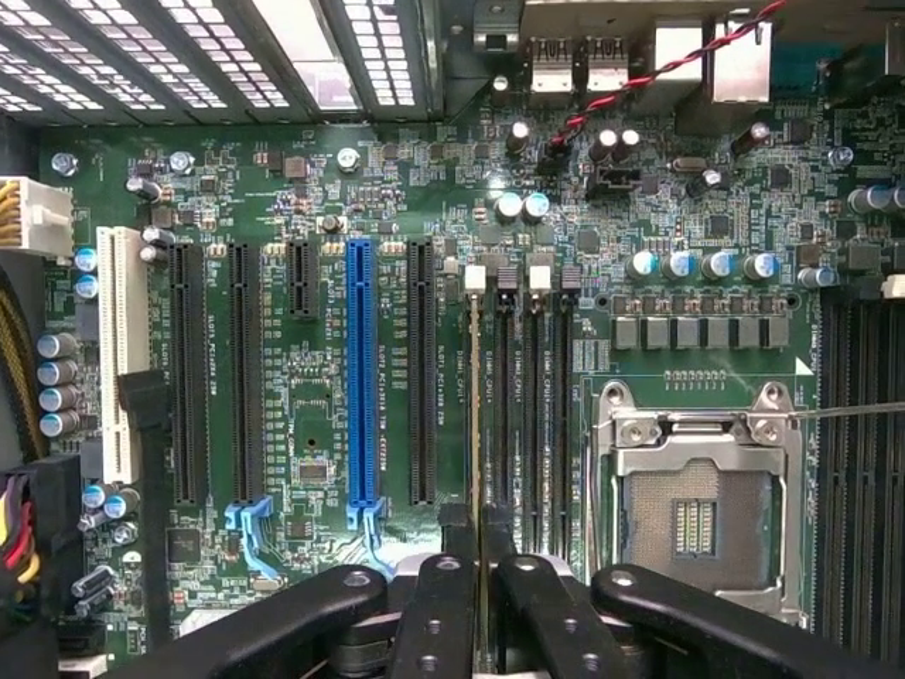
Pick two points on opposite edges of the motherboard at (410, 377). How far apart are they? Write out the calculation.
True size: about 26.4 cm
Edge pixels: (82, 396), (821, 354)
Size in pixels = sqrt((821 - 82)^2 + (396 - 354)^2) = 740 px
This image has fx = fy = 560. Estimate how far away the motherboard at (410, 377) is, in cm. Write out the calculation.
Depth = focal length * true size / size in pixels = 560 * 26.4 / 740 = 20.0 cm
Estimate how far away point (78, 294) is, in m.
0.19
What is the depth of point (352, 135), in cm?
19.5
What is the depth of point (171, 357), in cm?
19.4
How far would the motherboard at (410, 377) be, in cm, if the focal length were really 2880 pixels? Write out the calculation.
Depth = focal length * true size / size in pixels = 2880 * 26.4 / 740 = 102.7 cm
